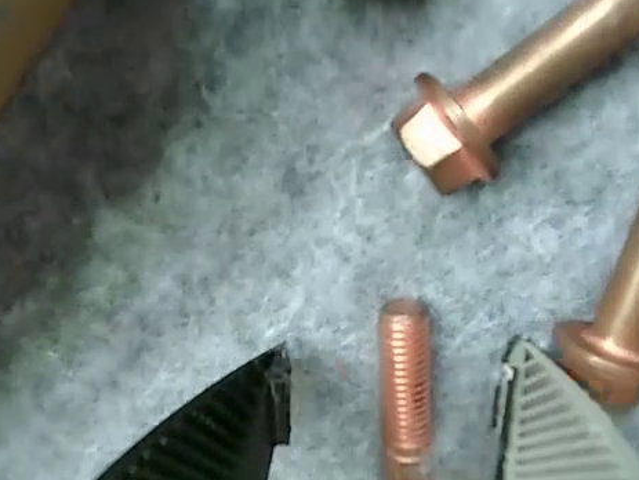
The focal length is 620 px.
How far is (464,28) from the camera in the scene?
103 millimetres

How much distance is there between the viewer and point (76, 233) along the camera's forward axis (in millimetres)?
118

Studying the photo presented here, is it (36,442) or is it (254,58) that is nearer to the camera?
(254,58)

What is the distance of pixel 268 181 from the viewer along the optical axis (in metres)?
0.113

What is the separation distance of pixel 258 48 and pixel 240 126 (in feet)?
0.043

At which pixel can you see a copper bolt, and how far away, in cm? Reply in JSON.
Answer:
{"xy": [406, 410], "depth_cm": 11.9}

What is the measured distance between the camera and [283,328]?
122 millimetres

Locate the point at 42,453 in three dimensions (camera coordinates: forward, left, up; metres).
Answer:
(0.135, 0.061, -0.047)

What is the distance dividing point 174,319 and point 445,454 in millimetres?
63

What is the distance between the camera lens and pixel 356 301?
0.392 ft

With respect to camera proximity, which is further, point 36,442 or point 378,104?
point 36,442

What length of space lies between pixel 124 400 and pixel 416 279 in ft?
0.216

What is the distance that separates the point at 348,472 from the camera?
0.133m

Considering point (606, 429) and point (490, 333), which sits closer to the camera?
point (606, 429)

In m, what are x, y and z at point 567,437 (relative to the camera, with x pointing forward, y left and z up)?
(0.095, -0.038, -0.031)

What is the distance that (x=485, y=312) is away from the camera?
0.119m

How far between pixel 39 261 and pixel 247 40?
0.190 feet

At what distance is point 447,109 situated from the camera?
0.093m
